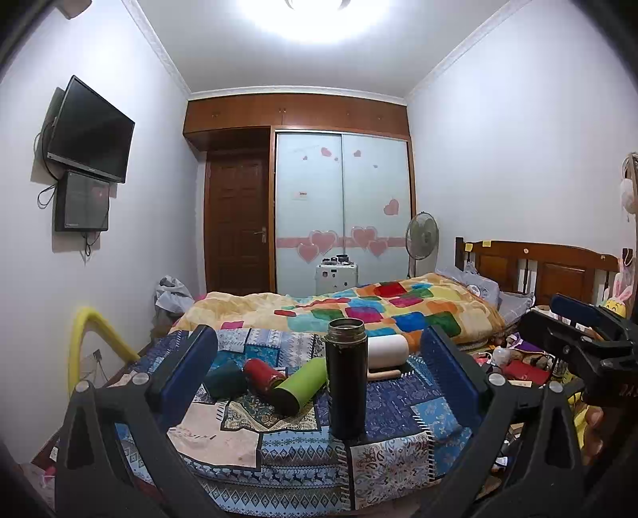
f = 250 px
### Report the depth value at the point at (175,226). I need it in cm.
221 centimeters.

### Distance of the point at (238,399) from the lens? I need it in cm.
43 centimeters.

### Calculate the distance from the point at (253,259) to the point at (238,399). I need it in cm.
265 centimeters.

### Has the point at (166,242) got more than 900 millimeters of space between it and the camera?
Yes.

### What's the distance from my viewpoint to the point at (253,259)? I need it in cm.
299 centimeters.

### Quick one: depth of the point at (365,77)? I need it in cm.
200 centimeters.

